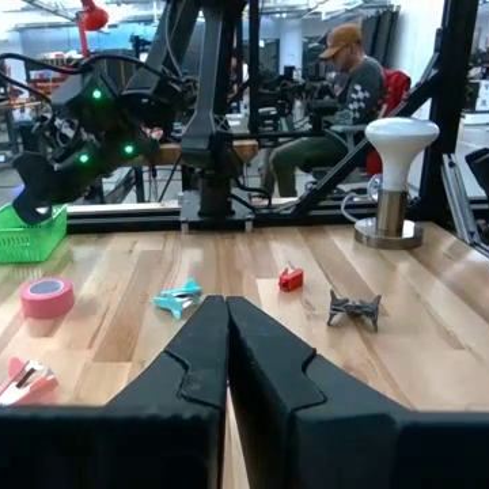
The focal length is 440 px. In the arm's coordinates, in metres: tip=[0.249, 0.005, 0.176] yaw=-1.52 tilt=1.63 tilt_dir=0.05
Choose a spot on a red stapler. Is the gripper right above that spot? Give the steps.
Red stapler: at (33, 381)
Where the gripper would land: below the picture
Gap right in the picture ≈ -0.154 m
Gap up in the picture ≈ 0.240 m
Picture right, in the arm's axes = (cos(yaw), sin(yaw)) = (cos(-1.52), sin(-1.52)) = (0.051, -0.999)
Picture up, in the arm's axes = (-sin(yaw), cos(yaw)) = (0.999, 0.051)
Move = gap right × picture right + gap up × picture up = -0.154 × (0.051, -0.999) + 0.240 × (0.999, 0.051) = (0.232, 0.166) m
New position = tip + move = (0.249, 0.005) + (0.232, 0.166) = (0.481, 0.171) m
Distance to move = √(0.232² + 0.166²) = 0.285 m
Lined up (within 0.02 m)? 0.285 ≥ 0.02, so no
